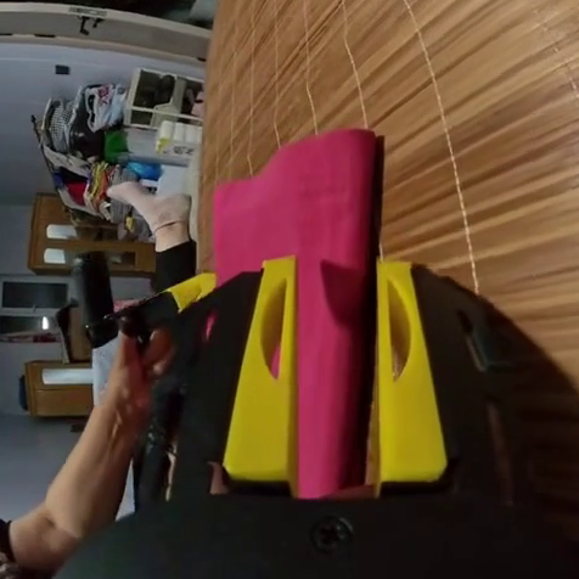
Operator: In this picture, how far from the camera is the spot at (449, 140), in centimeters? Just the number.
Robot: 16.3
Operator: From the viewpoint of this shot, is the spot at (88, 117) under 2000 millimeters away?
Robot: No.
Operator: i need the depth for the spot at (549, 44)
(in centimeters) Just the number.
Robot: 10.2
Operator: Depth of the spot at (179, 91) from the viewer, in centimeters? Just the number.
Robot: 253.8
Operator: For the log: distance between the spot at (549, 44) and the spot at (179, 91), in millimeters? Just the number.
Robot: 3080
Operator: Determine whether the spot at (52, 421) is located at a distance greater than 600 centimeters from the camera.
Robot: No.
